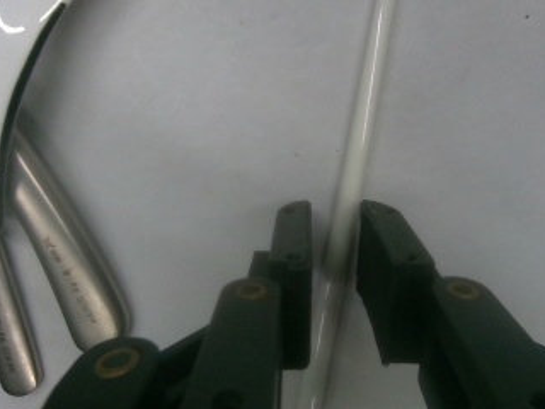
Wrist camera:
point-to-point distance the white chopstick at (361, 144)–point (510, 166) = 4 cm
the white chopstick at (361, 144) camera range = 11 cm
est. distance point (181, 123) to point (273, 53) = 3 cm
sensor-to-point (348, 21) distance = 10 cm
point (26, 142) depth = 11 cm
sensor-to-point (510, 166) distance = 10 cm
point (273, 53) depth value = 11 cm
